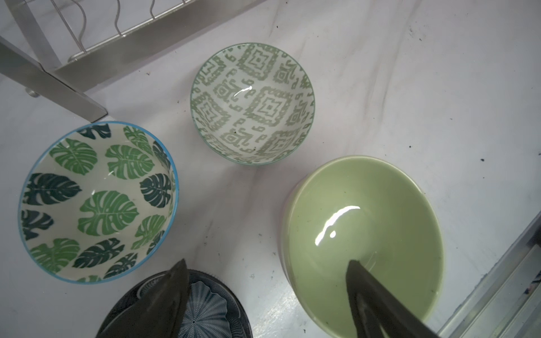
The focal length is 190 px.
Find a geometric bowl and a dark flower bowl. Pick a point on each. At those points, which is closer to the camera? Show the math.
Geometric bowl: at (251, 102), depth ~ 22.8 cm
Dark flower bowl: at (204, 307), depth ~ 17.6 cm
Comparison: 17.6 < 22.8
Closer: dark flower bowl
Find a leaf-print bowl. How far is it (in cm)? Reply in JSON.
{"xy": [96, 202], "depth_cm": 19.3}
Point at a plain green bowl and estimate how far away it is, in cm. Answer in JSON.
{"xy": [365, 223], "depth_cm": 17.3}
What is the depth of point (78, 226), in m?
0.177
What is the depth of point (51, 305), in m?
0.185
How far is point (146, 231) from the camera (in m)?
0.191
